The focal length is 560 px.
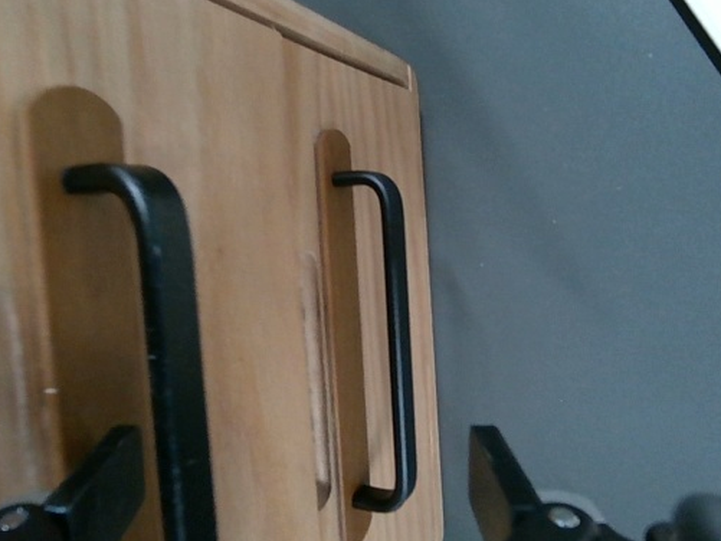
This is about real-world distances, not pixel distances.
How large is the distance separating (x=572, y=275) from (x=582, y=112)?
0.323 ft

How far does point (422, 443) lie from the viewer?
1.191ft

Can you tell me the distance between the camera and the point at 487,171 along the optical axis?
14.25 inches

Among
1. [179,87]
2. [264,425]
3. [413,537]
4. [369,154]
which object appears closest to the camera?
[179,87]

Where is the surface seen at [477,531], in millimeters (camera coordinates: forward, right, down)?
(401, 81, 183)

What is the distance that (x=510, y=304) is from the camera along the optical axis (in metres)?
0.367

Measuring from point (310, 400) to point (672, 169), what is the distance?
0.788ft

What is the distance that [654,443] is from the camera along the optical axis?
341 millimetres

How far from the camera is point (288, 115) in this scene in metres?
0.222

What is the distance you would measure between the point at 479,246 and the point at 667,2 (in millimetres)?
173

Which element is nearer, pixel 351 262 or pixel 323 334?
pixel 323 334

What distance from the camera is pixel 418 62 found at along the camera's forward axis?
1.217 ft

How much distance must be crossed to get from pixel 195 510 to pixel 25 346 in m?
0.054

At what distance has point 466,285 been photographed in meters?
0.379

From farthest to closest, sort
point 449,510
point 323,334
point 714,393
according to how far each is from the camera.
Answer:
point 449,510, point 714,393, point 323,334

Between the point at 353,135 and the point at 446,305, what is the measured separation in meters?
0.157

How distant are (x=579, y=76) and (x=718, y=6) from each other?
0.243ft

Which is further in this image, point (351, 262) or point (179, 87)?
point (351, 262)

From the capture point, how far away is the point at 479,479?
0.129 m

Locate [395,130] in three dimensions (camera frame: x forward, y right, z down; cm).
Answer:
(32.4, 2.0, -8.3)

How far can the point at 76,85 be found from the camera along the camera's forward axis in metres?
0.134

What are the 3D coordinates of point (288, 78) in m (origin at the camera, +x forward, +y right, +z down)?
(0.222, -0.029, -0.079)

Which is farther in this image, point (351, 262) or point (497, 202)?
point (497, 202)
